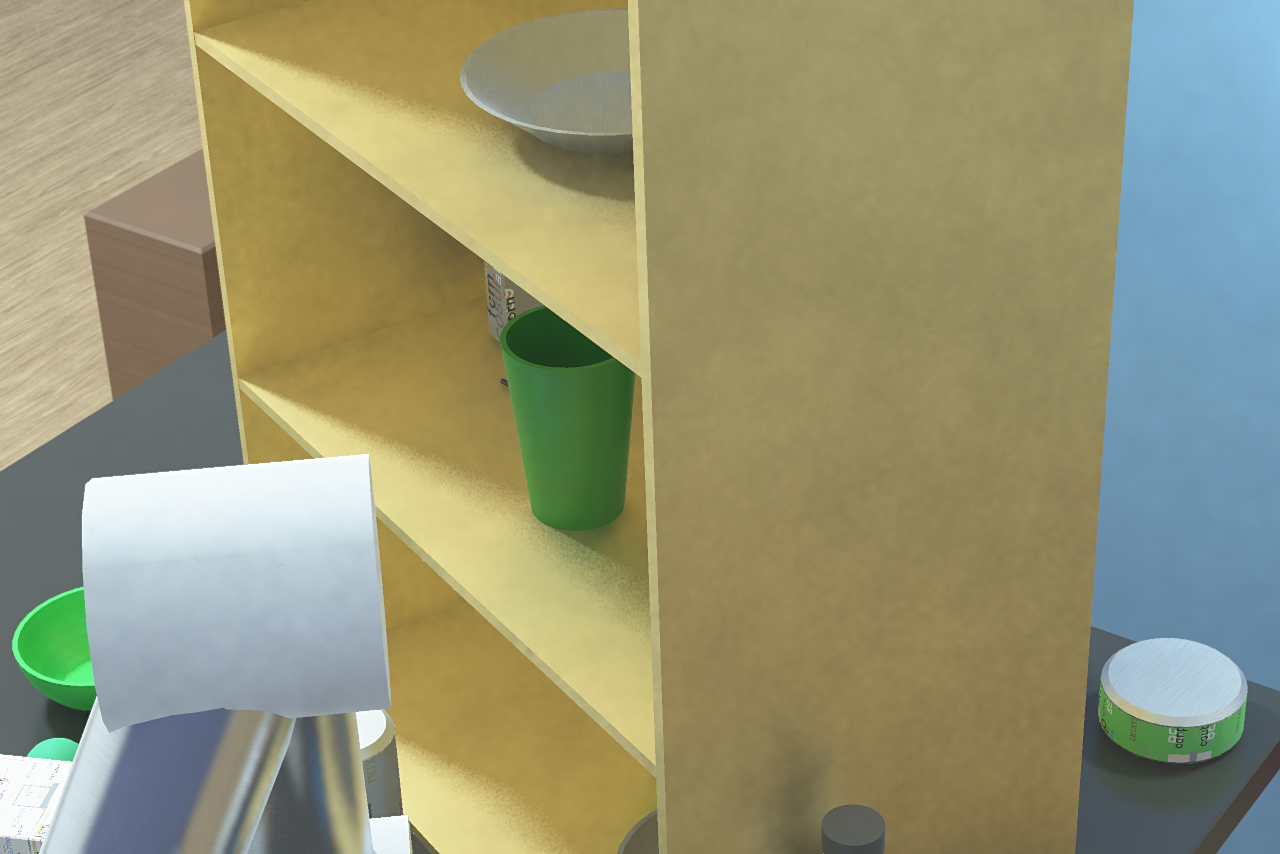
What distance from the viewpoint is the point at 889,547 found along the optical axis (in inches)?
49.07

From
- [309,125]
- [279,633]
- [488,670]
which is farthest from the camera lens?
[488,670]

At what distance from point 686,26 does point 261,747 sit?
13.69 inches

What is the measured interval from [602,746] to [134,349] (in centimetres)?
162.2

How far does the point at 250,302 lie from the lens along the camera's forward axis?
1528 millimetres

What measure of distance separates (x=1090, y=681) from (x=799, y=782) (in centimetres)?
40.8

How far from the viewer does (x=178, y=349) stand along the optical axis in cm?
304.0

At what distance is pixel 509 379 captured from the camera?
1.366m

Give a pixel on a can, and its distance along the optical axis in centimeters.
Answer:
(1172,701), 156.4 centimeters

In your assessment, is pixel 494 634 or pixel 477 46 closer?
pixel 477 46

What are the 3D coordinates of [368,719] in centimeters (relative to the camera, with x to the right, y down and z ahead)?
(-14.2, 15.3, 141.2)

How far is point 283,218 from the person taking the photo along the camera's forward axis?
1516 millimetres

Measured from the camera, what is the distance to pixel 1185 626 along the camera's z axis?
196.3 cm

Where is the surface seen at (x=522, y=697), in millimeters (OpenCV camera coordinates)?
(-71, 164, 1632)

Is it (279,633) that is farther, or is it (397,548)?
(397,548)

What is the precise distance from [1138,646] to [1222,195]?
0.343 meters

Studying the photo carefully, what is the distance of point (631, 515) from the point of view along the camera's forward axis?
4.628ft

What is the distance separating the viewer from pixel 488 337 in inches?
62.04
